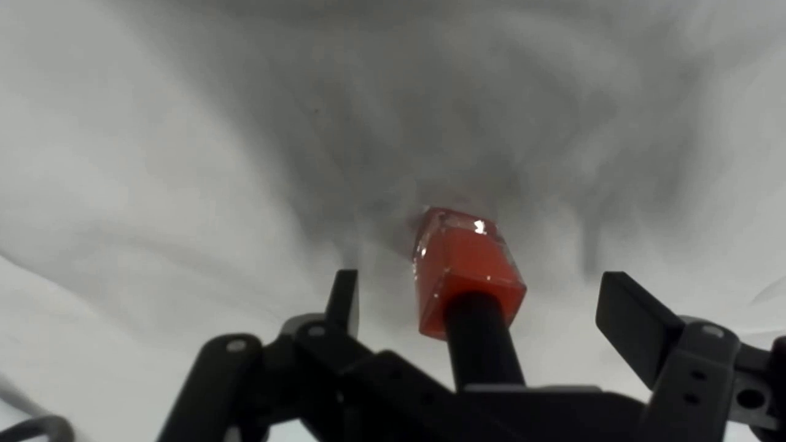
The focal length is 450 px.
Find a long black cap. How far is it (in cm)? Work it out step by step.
Location: (482, 344)
Edges: (448, 349), (510, 336)
Size in the image = sqrt((510 - 448)^2 + (349 - 336)^2) = 63 px
Actual size ≈ 1.7 cm
Depth = focal length * actual size / size in the image = 450 * 1.7 / 63 = 12.1 cm
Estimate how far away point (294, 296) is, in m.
0.19
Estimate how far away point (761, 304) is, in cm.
19.0
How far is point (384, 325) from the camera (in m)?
0.19
